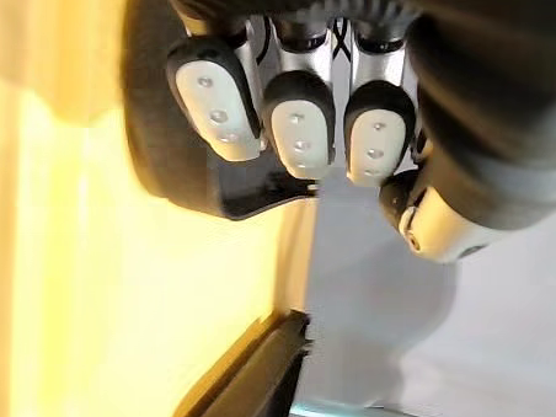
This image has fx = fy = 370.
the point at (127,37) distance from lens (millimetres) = 161
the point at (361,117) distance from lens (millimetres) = 90
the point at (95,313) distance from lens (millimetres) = 171
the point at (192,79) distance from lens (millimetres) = 91
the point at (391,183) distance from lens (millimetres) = 103
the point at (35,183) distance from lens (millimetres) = 139
